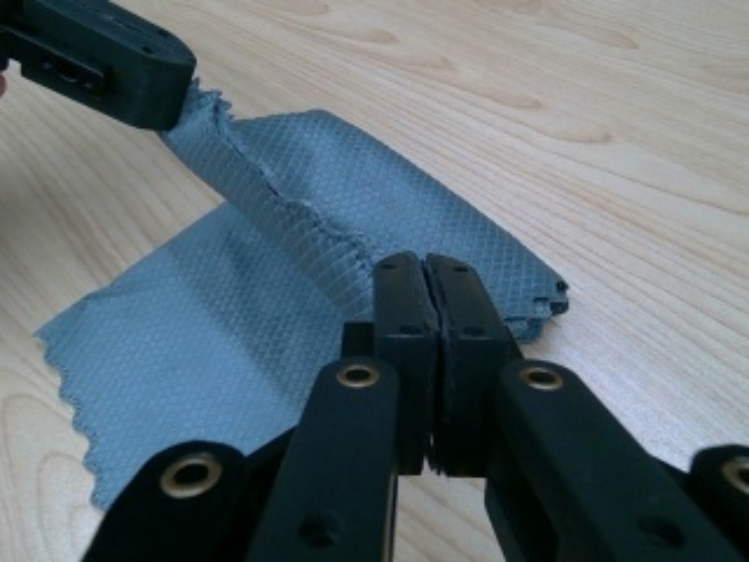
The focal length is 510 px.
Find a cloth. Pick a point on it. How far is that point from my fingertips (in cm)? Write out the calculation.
Where the fingertips would meet: pixel (418, 320), depth ~ 11.2 cm
Cloth: pixel (188, 352), depth ~ 17.5 cm
Ahead = object depth - fingertip depth = 17.5 - 11.2 = 6.3 cm
Right of the fingertips ~ -7.4 cm
Down from the fingertips ~ 1.6 cm
Distance = sqrt(ahead**2 + right**2 + down**2) = sqrt(6.3**2 + (-7.4)**2 + 1.6**2) = 9.8 cm
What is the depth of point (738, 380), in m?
0.146
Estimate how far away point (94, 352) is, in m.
0.179
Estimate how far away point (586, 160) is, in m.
0.196
